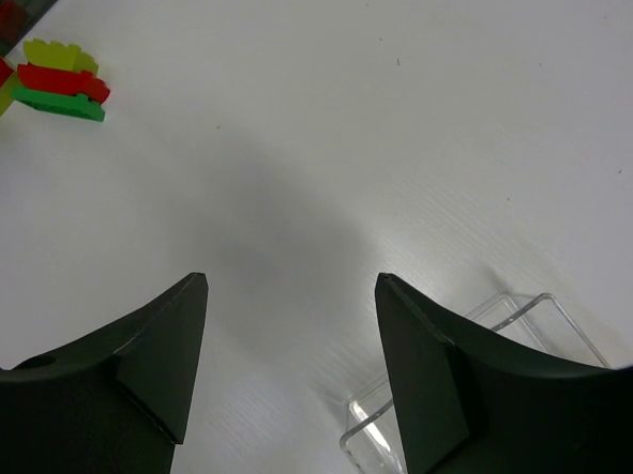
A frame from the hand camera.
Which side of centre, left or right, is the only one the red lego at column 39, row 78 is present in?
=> Left
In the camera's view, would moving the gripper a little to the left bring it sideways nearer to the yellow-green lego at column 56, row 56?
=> Yes
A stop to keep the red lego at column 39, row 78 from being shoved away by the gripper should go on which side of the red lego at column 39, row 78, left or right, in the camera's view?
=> Left
